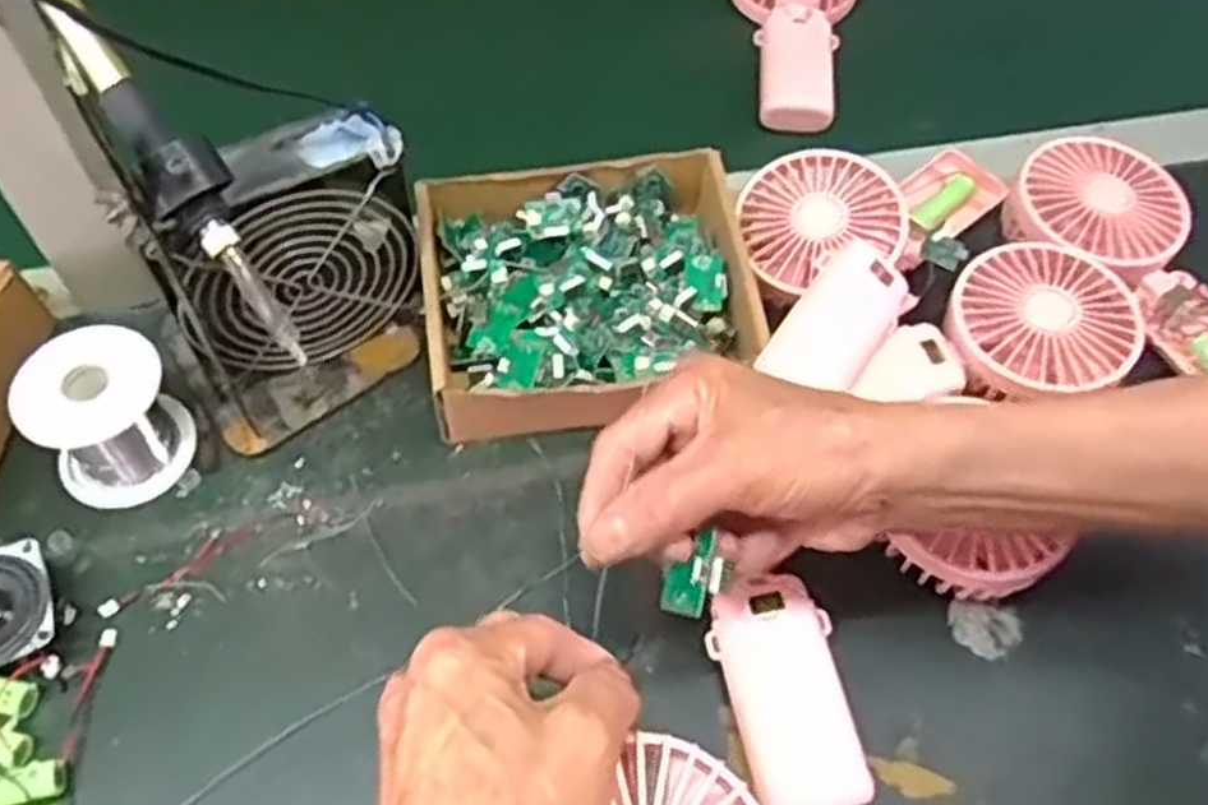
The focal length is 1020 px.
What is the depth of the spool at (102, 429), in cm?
48.8
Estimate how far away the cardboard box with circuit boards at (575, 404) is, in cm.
53.8
